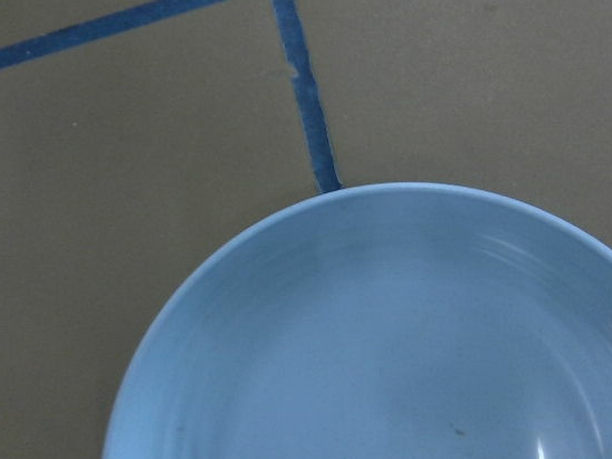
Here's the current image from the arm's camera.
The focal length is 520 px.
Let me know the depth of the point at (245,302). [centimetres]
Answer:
19.0 centimetres
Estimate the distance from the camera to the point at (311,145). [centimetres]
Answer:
20.8 centimetres
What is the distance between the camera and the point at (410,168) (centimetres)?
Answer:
20.1 centimetres
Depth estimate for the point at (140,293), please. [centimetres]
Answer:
20.8 centimetres
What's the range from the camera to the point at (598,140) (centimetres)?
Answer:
19.3 centimetres
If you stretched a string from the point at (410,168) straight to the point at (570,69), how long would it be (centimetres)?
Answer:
7.1 centimetres
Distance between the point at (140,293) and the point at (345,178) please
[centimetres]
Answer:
9.4 centimetres
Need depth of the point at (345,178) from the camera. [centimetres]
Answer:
20.4 centimetres
